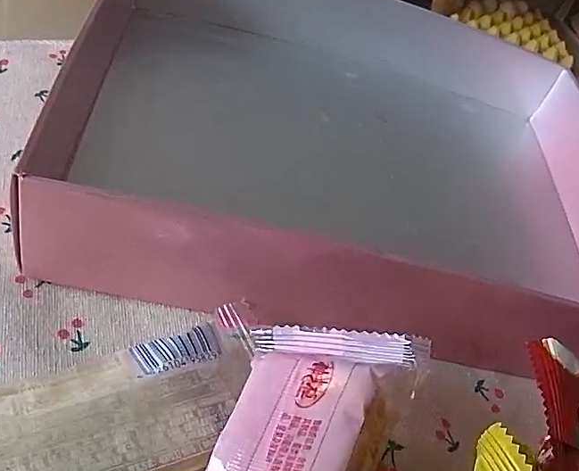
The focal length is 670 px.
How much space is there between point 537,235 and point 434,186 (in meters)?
0.055

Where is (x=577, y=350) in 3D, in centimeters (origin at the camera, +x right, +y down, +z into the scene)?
(10.5, 3.8, 22.3)

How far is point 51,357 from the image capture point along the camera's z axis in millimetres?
189

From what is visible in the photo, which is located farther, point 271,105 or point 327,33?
point 327,33

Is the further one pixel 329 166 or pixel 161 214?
pixel 329 166

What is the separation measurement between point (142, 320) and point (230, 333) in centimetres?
3.3

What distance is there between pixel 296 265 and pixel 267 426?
64 mm

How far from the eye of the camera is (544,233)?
305 mm

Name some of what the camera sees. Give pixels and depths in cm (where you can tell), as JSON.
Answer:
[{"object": "empty pink box", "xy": [338, 280], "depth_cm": 20.1}, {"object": "red packets", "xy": [577, 440], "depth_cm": 16.4}, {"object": "clear-wrapped white bar", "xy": [53, 440]}]

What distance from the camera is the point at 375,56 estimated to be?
0.351 m

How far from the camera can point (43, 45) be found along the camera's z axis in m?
0.295

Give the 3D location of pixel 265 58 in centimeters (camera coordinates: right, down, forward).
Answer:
(-1.2, -9.0, 33.0)

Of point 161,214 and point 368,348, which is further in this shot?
point 161,214

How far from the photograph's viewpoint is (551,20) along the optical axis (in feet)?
4.654

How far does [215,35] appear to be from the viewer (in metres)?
0.330

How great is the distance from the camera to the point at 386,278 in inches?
7.87

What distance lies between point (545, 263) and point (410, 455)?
0.434 feet

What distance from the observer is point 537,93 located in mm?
362
